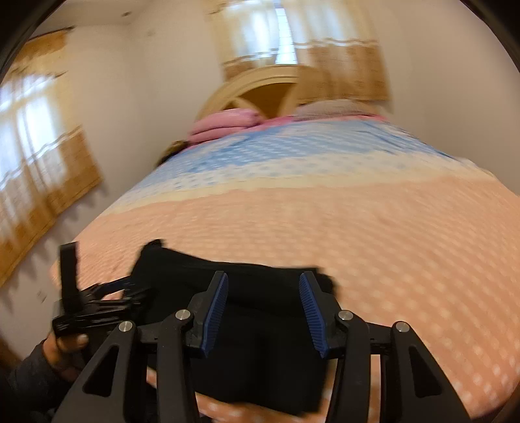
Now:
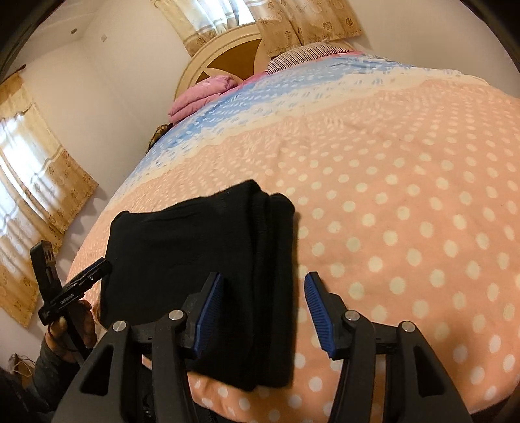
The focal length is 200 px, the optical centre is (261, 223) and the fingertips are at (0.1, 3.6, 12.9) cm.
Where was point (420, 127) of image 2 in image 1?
[433, 233]
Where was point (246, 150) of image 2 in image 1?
[284, 212]
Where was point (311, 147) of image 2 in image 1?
[347, 232]
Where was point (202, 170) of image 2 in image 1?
[237, 218]
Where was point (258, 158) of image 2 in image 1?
[298, 227]
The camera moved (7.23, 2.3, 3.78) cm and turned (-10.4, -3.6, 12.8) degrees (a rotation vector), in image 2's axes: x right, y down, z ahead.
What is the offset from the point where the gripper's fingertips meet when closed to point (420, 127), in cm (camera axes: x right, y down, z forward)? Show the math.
Same point in image 1: (433, 233)
Lens distortion: too large to triangulate
Depth ≈ 12.9 cm
Right of the camera ≈ 15.2 cm
Down from the camera ≈ -9.2 cm
From the fingertips = (right, down, depth) - fingertips = (15.2, -9.2, 12.9) - (0.1, 3.6, 12.9) = (15.1, -12.8, 0.0) cm
Would closing now pinch that exact spot? no
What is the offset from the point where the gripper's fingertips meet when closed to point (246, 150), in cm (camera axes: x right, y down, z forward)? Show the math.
Same point in image 1: (284, 212)
Lens distortion: small
Corrected for the turn = (284, 212) rotated by (10.4, 3.6, -12.8) degrees = (290, 168)
Shift in x = 290 - 246 = 44 px
Pixels from centre = 290 - 261 = 29 px
Depth = (focal length · move right - pixels from centre · move ahead) / shift = (200 · 7.23 - 29 · 3.78) / 44 = (1446 - 109.62) / 44 = 1336.38 / 44 = 30.4 cm
Right of the camera ≈ -2.4 cm
Down from the camera ≈ -11.8 cm
From the fingertips = (right, down, depth) - fingertips = (-2.4, -11.8, 30.4) - (0.1, 3.6, 12.9) = (-2.5, -15.4, 17.5) cm
Would closing now pinch that exact spot? no
